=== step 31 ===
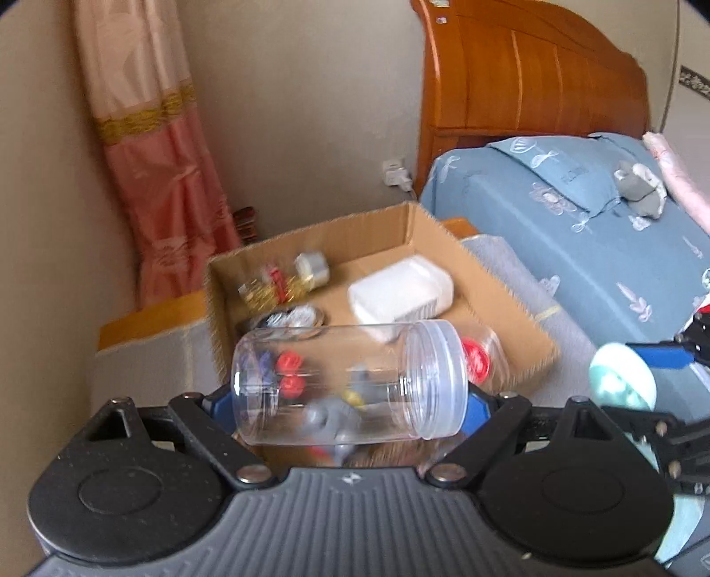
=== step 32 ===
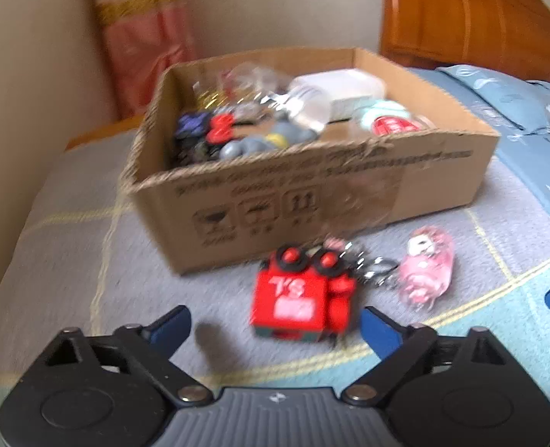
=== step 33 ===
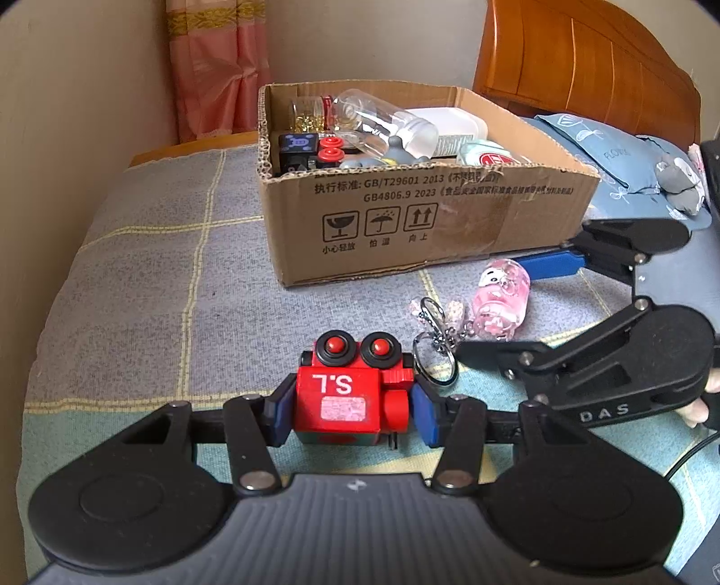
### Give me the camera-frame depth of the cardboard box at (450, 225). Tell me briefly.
199 millimeters.

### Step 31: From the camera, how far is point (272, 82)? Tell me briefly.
Around 791 millimeters.

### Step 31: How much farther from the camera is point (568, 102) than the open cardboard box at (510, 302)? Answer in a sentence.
I'd say 690 millimeters.

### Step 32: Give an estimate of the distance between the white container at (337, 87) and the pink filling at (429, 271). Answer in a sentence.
The distance is about 183 millimeters.

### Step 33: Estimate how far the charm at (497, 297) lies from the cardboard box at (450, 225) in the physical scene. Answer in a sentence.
My estimate is 53 millimeters.

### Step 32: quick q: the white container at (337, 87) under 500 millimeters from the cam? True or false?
true

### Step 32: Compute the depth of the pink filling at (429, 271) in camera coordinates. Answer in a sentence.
It's roughly 149 millimeters from the lens.

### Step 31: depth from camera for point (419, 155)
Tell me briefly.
1036 millimeters, roughly.

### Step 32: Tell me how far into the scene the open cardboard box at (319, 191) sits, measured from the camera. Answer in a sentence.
That's 153 millimeters.

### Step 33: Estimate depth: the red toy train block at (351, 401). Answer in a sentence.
It's roughly 127 millimeters from the lens.

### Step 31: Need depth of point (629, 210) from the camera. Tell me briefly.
744 millimeters or so.

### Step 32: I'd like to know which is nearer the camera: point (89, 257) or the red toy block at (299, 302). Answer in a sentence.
The red toy block at (299, 302) is nearer.

